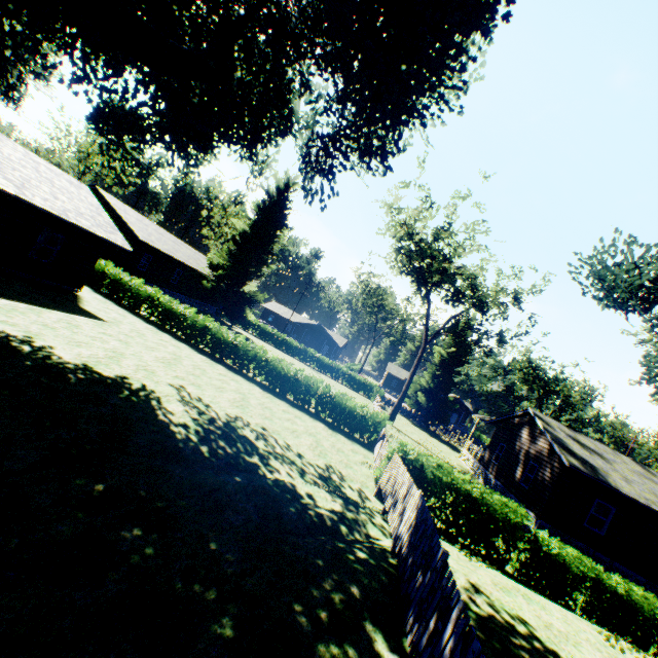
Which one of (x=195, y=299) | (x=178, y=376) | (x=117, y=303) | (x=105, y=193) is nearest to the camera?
(x=178, y=376)

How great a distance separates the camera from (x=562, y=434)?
2075 cm

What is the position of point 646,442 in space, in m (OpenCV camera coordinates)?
(64.41, 23.07, 66.81)

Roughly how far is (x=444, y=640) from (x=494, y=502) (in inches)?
361

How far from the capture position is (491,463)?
25641mm

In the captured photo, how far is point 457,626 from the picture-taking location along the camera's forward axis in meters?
3.74

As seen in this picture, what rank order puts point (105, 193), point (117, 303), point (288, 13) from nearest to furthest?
point (288, 13)
point (117, 303)
point (105, 193)

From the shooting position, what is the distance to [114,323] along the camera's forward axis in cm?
1675

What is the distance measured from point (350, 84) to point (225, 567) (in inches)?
518

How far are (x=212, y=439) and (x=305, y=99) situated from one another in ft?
56.8

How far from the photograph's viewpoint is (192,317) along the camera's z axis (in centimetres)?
2125

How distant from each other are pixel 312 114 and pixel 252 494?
19.5 metres

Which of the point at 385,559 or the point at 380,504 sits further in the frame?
the point at 380,504

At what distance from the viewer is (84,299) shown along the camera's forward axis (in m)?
18.3

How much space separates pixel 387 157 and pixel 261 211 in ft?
103

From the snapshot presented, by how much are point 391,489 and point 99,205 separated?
23.1 meters

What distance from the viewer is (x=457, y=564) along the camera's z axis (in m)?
8.09

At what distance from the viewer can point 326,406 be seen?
1981 cm

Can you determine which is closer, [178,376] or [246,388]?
[178,376]

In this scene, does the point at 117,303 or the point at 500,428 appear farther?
the point at 500,428

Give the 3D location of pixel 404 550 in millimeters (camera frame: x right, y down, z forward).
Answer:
(1481, 4343, 6449)

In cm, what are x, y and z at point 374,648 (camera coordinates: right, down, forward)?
(60, 416, 429)

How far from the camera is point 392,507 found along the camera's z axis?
8.80 meters
